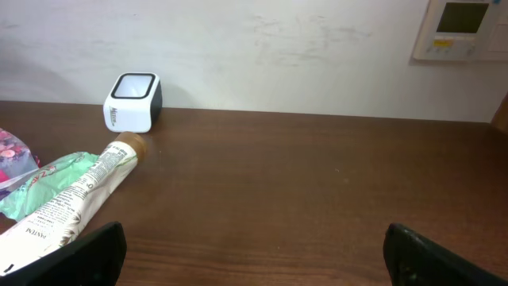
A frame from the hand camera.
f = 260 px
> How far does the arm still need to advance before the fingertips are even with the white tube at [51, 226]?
~13.1 cm
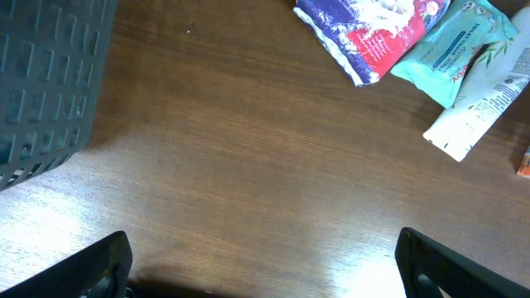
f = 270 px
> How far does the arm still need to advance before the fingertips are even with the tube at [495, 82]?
~25.0 cm
